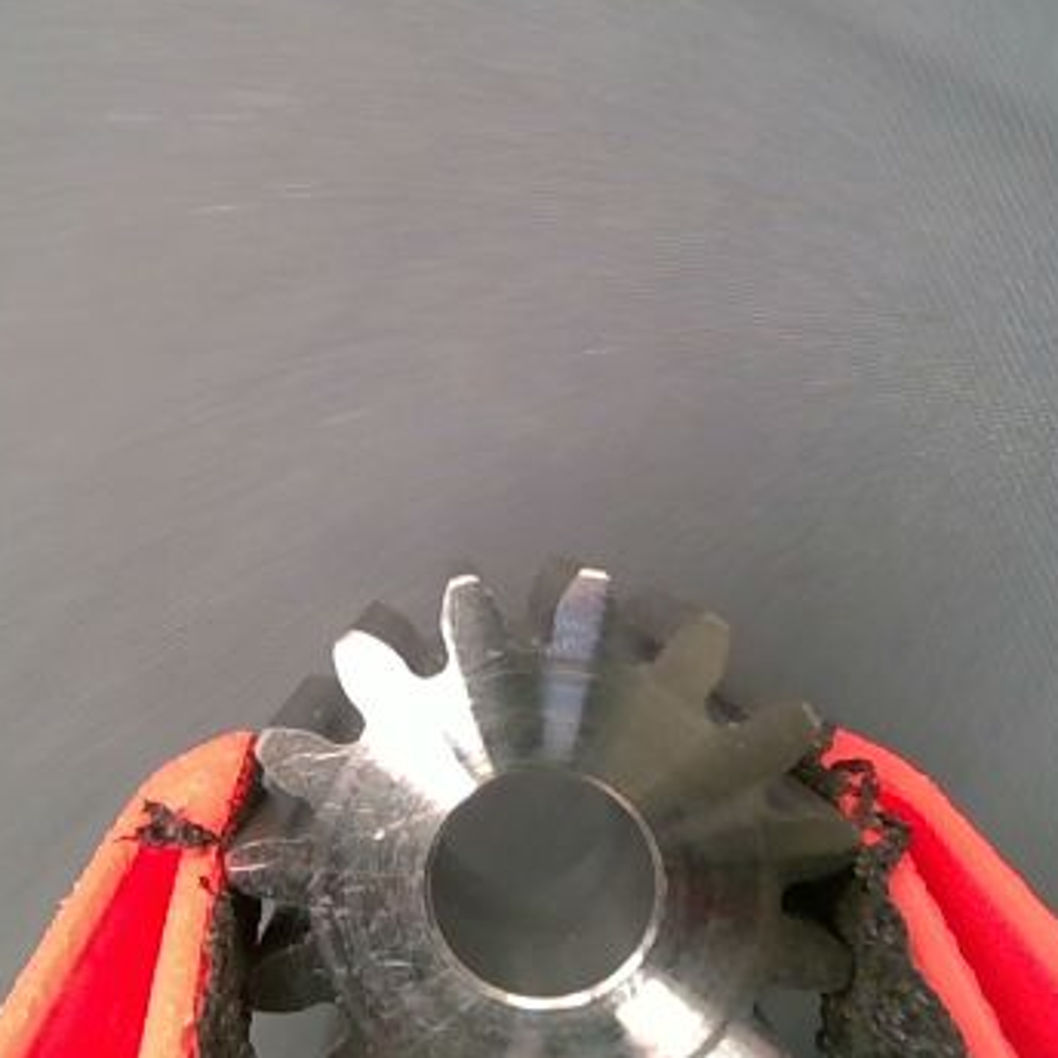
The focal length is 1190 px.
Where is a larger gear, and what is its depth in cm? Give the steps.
Pixel: (555, 1007)
Endpoints: (270, 935), (850, 824)
Span in pixels = √((850 − 270)² + (935 − 824)²) = 591 px
Real span ≈ 3.9 cm
Depth = focal length × real span / span in pixels = 1190 × 3.9 / 591 = 7.9 cm
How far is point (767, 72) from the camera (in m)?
0.16
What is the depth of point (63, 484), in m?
0.15
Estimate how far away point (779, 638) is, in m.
0.16
